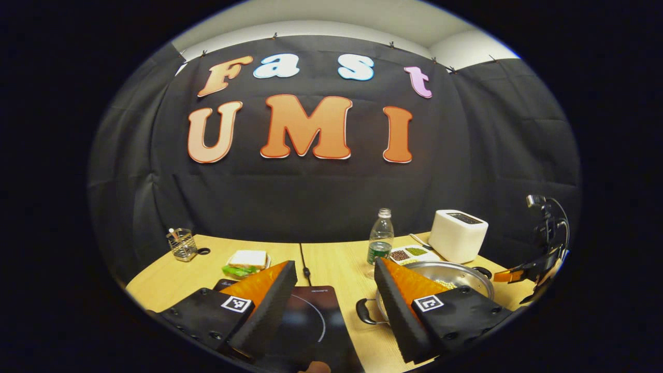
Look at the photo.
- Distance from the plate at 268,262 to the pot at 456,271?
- About 51.5 cm.
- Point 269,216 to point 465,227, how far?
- About 69.5 cm apart.
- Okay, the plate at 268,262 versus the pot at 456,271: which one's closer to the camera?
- I'd say the pot.
